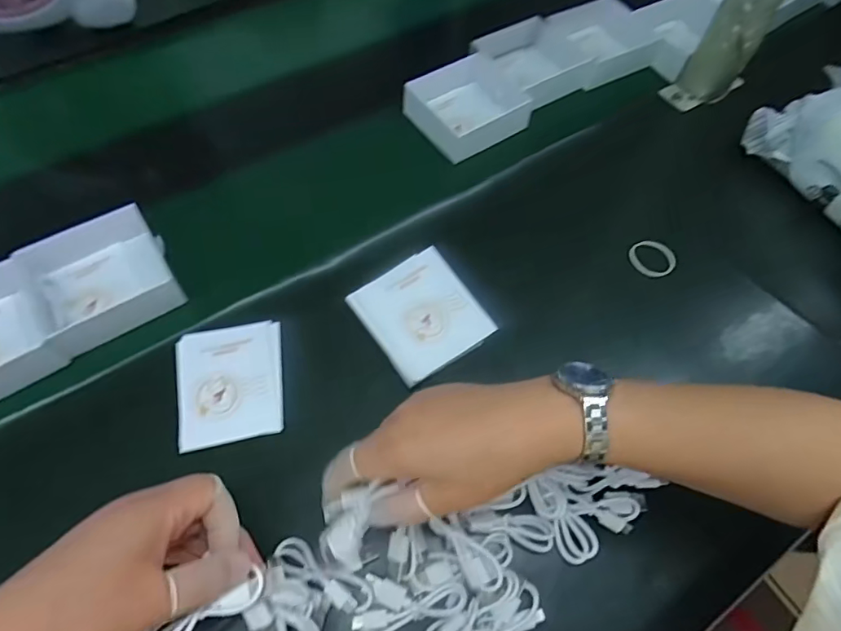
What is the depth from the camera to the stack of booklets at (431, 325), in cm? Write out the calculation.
Edges: (392, 268), (457, 358)
True size parallel to the image plane ≈ 9.0 cm
Size in the image = √((457 − 392)² + (358 − 268)²) = 111 px
Focal length ≈ 520 px
Distance from the camera = focal length × true size / size in the image = 520 × 9.0 / 111 = 42.2 cm
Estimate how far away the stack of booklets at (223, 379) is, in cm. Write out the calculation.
Edges: (229, 327), (229, 443)
True size parallel to the image plane ≈ 9.1 cm
Size in the image = 443 − 327 = 116 px
Distance from the camera = focal length × true size / size in the image = 520 × 9.1 / 116 = 40.8 cm
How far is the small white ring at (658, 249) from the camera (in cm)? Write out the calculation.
Edges: (628, 259), (676, 259)
True size parallel to the image plane ≈ 4.5 cm
Size in the image = 676 − 628 = 48 px
Distance from the camera = focal length × true size / size in the image = 520 × 4.5 / 48 = 48.8 cm
